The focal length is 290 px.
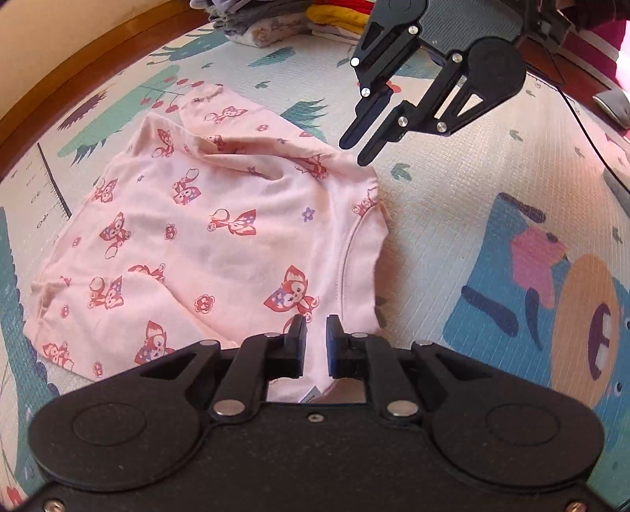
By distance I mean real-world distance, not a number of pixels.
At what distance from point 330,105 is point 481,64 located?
0.757ft

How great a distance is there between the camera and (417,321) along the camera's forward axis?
201mm

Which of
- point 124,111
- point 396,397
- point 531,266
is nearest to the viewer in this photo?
point 396,397

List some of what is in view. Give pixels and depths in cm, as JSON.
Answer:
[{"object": "patterned play mat", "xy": [492, 189], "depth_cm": 26.1}]

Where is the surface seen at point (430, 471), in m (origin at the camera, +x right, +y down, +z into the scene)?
(0.021, 0.041, 0.041)

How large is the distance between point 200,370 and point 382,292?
0.532 ft

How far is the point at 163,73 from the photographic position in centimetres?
48.4

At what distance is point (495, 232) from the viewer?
23.5cm

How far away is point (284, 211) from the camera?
0.242 meters

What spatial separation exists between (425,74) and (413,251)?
35.0 centimetres

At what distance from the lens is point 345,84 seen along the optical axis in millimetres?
374

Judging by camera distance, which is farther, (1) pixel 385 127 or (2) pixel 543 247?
(2) pixel 543 247

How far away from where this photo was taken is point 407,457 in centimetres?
4.5

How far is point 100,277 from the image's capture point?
218 millimetres

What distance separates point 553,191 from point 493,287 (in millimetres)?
175

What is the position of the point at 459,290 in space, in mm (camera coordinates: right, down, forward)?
(113, 29, 211)

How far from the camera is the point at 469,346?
0.188 meters

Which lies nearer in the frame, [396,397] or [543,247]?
[396,397]
